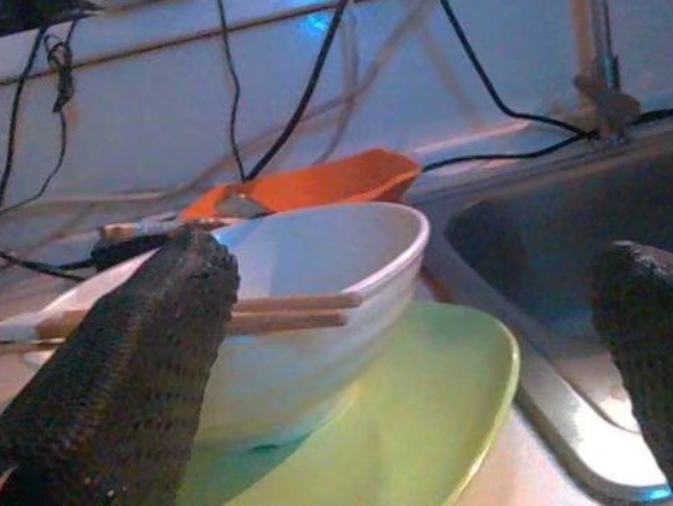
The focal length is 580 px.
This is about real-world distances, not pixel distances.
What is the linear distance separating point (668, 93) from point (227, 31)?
480 millimetres

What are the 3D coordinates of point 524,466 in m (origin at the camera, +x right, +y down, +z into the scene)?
(0.062, 0.070, 0.188)

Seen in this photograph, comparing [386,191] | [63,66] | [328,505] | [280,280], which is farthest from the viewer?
[63,66]

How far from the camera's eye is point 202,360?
0.09 m

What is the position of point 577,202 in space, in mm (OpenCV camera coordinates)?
(232, -48, 537)

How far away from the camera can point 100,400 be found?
0.06m

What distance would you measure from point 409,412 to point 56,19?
50.2 cm

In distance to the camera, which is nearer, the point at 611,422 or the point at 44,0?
the point at 611,422

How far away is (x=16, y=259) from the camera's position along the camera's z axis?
0.56m

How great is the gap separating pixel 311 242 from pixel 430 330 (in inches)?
2.97

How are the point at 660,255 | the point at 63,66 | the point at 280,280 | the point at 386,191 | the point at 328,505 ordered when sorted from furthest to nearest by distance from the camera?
1. the point at 63,66
2. the point at 386,191
3. the point at 280,280
4. the point at 328,505
5. the point at 660,255

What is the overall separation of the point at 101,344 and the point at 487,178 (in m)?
0.53

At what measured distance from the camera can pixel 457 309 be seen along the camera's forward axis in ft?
0.88

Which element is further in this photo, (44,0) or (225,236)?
(44,0)

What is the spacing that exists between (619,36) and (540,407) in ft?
1.71

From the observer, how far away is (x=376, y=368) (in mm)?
247

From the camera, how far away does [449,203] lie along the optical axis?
519 mm

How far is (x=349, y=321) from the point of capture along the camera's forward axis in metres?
0.18

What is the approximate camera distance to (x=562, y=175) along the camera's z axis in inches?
21.13

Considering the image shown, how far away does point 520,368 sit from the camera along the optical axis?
23.8 centimetres

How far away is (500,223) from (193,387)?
47.6 centimetres

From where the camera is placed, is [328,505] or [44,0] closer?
[328,505]

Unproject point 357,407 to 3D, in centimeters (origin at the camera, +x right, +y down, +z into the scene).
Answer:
(0.8, 6.1, 22.7)
